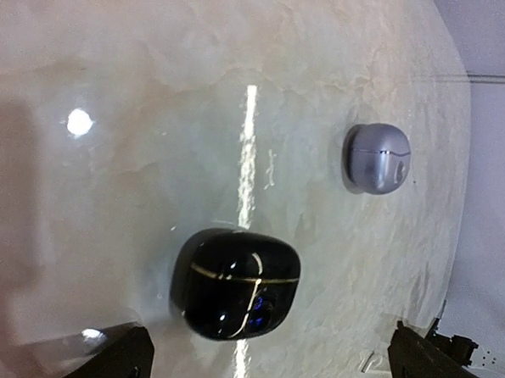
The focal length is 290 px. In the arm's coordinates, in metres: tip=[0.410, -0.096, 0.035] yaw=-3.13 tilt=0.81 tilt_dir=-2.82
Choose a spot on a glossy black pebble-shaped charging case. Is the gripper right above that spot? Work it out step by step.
Glossy black pebble-shaped charging case: at (244, 273)
Going straight down, the gripper lands at: (242, 330)
Offset right in the image ≈ 0.001 m
Offset up in the image ≈ 0.025 m
Image right, in the arm's axes = (cos(yaw), sin(yaw)) = (cos(-3.13), sin(-3.13)) = (-1.000, -0.012)
Image up, in the arm's axes = (-sin(yaw), cos(yaw)) = (0.012, -1.000)
Move = offset right × image right + offset up × image up = 0.001 × (-1.000, -0.012) + 0.025 × (0.012, -1.000) = (-0.001, -0.025) m
Goal = tip + move = (0.410, -0.096) + (-0.001, -0.025) = (0.409, -0.121) m
Distance to move = √((-0.001)² + (-0.025)²) = 0.025 m
Lined up (within 0.02 m)? 0.025 ≥ 0.02, so no
